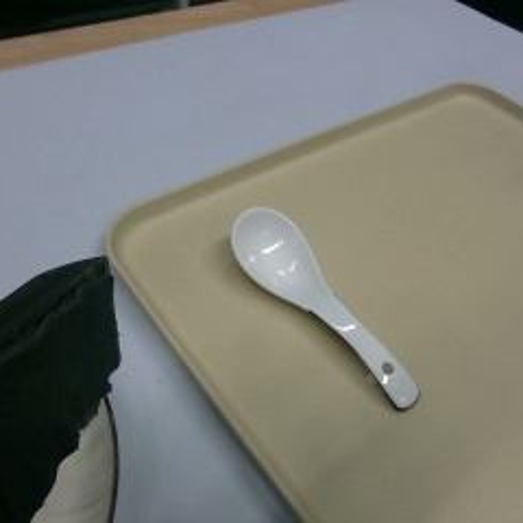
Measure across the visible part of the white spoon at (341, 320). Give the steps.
Actual span ≈ 13.5 cm
Edges: (239, 217), (416, 395)
Span in pixels = √((416 - 239)² + (395 - 217)²) = 251 px
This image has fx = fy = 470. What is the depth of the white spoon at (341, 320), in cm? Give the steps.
Distance from the camera = focal length · actual span / span in pixels = 470 · 13.5 / 251 = 25.3 cm
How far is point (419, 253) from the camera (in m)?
0.303
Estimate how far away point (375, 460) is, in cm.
21.2
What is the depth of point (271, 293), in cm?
25.7
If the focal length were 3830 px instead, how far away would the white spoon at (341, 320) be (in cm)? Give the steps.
Distance from the camera = focal length · actual span / span in pixels = 3830 · 13.5 / 251 = 206.0 cm
